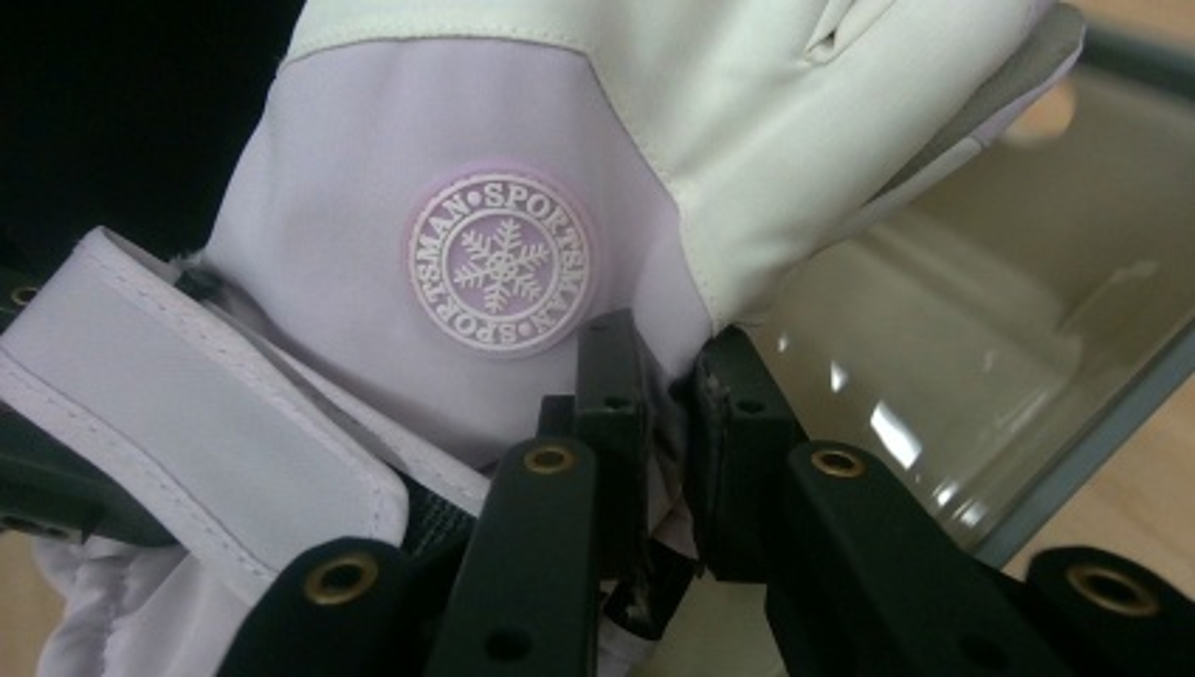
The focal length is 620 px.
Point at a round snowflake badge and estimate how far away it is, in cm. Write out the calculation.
Pixel: (503, 263)
Edges: (410, 262), (590, 262)
Size in pixels = 590 - 410 = 180 px
Real size: about 2.7 cm
Distance = focal length * real size / size in pixels = 620 * 2.7 / 180 = 9.3 cm
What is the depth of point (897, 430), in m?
0.20
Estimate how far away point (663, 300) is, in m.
0.10
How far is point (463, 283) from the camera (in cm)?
9.4
